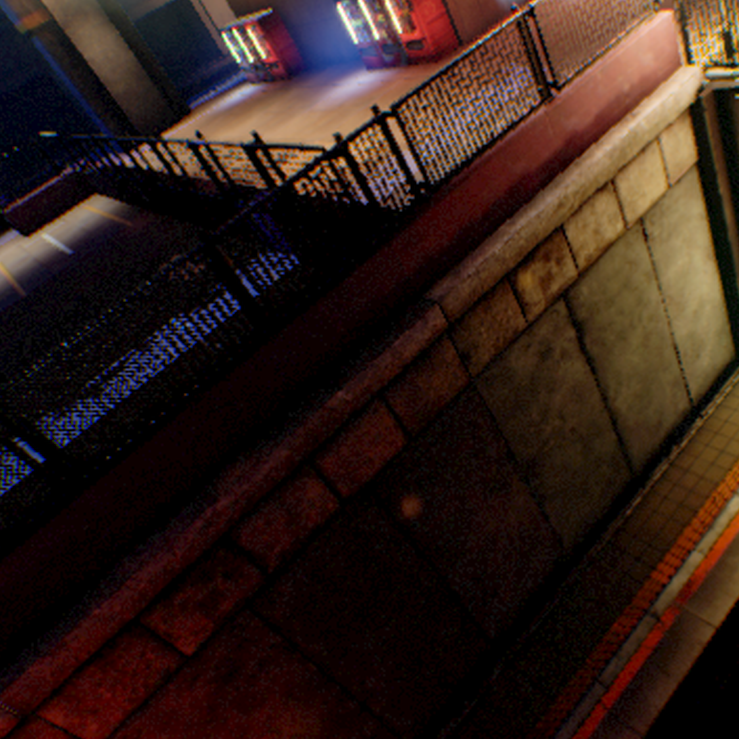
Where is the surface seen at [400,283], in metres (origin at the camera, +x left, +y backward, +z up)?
(-0.46, -8.44, 1.07)

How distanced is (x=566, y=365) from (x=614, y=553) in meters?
3.86

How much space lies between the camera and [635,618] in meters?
10.4

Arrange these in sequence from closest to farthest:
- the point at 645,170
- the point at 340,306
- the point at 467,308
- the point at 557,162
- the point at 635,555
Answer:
the point at 340,306 → the point at 467,308 → the point at 557,162 → the point at 645,170 → the point at 635,555

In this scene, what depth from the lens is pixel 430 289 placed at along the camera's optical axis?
341 inches

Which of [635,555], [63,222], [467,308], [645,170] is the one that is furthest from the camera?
[63,222]

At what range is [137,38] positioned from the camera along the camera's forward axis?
2616 cm

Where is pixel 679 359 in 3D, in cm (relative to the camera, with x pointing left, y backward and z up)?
(-590, -1188, 20)

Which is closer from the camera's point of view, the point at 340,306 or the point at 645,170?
the point at 340,306

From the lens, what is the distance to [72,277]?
1737cm

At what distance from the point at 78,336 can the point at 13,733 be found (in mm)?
4017

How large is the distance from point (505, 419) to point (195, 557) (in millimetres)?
4661

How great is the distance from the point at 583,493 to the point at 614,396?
179 centimetres

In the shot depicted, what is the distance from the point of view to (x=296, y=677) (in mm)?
9025

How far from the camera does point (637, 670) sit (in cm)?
987

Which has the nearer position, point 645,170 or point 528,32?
point 528,32

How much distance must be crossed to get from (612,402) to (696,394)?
270 centimetres

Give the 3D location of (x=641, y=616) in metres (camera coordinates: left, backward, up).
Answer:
(-4.53, -10.43, -4.09)

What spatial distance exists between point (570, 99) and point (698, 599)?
802 cm

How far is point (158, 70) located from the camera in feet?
87.7

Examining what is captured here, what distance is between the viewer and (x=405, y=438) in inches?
349

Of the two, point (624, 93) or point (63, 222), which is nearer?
point (624, 93)

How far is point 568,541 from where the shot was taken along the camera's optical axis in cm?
1149
